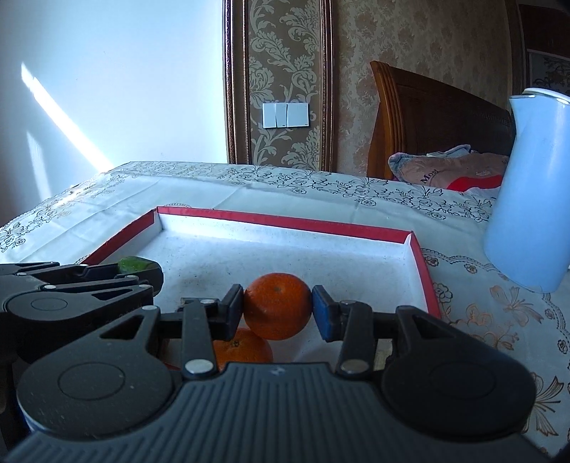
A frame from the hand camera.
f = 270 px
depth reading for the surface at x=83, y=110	67 cm
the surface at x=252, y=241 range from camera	31 cm
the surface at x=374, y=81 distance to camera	100 cm
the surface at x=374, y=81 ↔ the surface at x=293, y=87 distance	43 cm
